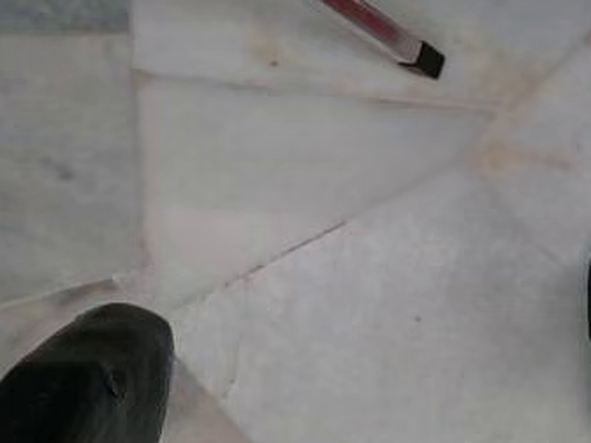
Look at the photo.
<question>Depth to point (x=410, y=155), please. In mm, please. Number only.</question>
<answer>645</answer>
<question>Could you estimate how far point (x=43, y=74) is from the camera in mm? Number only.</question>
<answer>749</answer>
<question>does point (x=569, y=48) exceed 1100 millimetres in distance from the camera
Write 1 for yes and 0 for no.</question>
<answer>0</answer>
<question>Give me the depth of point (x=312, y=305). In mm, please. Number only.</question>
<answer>659</answer>
